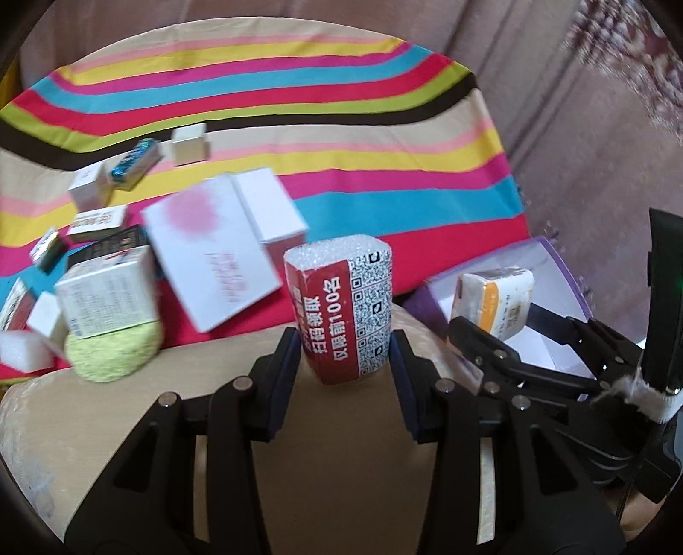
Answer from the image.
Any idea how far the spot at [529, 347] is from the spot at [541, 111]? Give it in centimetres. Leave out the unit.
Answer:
87.7
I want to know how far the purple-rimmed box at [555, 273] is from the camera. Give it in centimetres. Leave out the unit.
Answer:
34.5
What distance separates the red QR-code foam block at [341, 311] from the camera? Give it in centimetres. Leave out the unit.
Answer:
9.6
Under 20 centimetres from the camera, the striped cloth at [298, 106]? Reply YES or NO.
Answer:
NO
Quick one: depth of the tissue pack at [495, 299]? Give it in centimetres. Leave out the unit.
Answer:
13.5
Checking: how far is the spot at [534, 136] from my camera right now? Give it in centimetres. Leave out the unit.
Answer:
70.4
